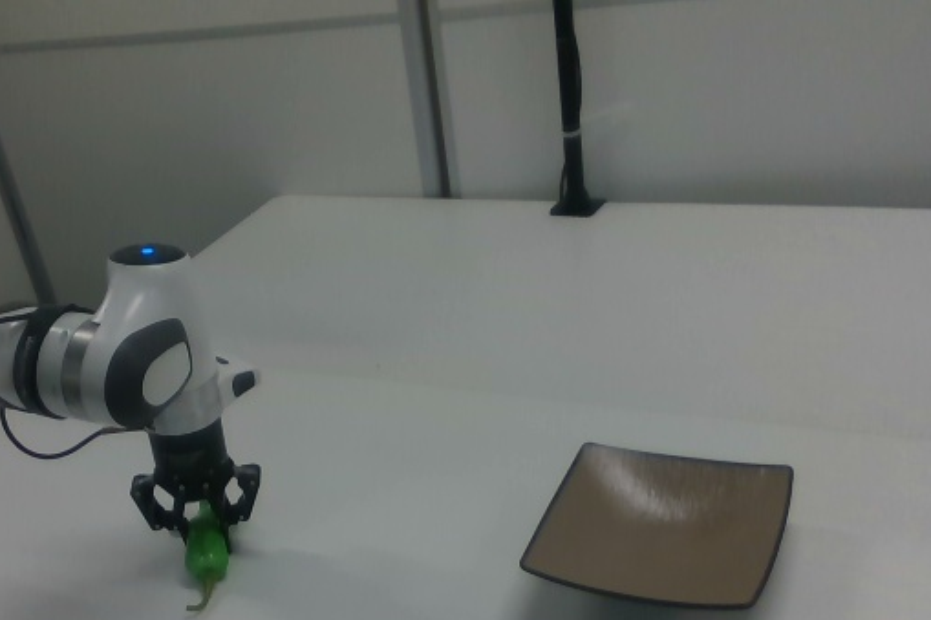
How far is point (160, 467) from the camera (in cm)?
111.9
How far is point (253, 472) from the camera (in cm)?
115.8
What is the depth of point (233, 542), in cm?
120.3
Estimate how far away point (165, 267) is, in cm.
98.9
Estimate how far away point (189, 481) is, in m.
1.149
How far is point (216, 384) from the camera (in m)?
1.087
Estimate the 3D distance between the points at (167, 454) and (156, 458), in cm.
2.0
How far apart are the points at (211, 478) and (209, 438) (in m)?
0.061
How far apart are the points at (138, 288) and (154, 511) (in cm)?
28.3
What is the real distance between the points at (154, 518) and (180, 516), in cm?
2.7
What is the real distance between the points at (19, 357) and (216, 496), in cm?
27.1
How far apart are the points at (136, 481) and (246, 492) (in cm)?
11.6
